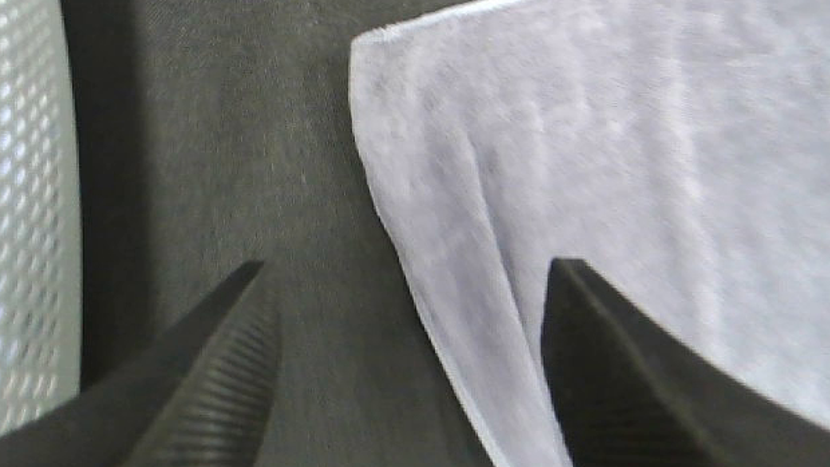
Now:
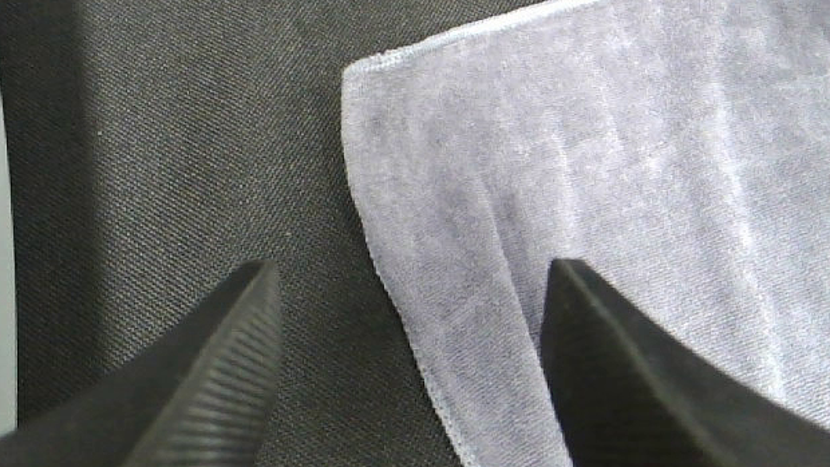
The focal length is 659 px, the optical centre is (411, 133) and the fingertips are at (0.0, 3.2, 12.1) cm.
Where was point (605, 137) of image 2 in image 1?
[575, 103]
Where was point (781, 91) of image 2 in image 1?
[733, 68]
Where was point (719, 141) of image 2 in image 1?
[674, 108]
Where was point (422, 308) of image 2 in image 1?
[413, 241]
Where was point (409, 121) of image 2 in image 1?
[407, 87]
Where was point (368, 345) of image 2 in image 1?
[370, 271]
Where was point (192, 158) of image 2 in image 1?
[225, 114]
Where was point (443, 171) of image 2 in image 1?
[435, 130]
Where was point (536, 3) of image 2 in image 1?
out of view
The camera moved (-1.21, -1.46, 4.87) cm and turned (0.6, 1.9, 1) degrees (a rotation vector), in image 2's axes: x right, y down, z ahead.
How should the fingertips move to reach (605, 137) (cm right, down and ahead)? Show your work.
In image 1: (575, 103)
Lens distortion: small
Corrected for the turn = (575, 103) rotated by (-0.6, -1.9, -1) degrees = (551, 107)
Disparity in x = 551 - 605 = -54 px
Pixels from centre = 551 - 411 = 140 px
Depth = (focal length × move right - pixels from centre × move ahead) / disparity = (659 × (-1.21) - 140 × 4.87) / (-54) = (-797.39 - 681.8) / (-54) = -1479.19 / (-54) = 27.4 cm
Right of the camera = (x - centre x) × depth / focal length = (605 - 411) × 27.4 / 659 = 8.1 cm
Down from the camera = (y - centre y) × depth / focal length = (137 - 133) × 27.4 / 659 = 0.2 cm
Offset = (right, down, depth) - fingertips = (8.1, 0.2, 27.4) - (0.0, 3.2, 12.1) = (8.1, -3.0, 15.3) cm
Between the fingers? no
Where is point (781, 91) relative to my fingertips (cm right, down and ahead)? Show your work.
In image 1: (733, 68)
Lens distortion: small
Corrected for the turn = (733, 68) rotated by (-0.6, -1.9, -1) degrees = (705, 71)
Disparity in x = 705 - 781 = -76 px
Pixels from centre = 705 - 411 = 294 px
Depth = (focal length × move right - pixels from centre × move ahead) / disparity = (659 × (-1.21) - 294 × 4.87) / (-76) = (-797.39 - 1431.78) / (-76) = -2229.17 / (-76) = 29.3 cm
Right of the camera ≈ 16.2 cm
Down from the camera ≈ -1.9 cm
Offset = (right, down, depth) - fingertips = (16.2, -1.9, 29.3) - (0.0, 3.2, 12.1) = (16.2, -5.1, 17.2) cm
Between the fingers? no
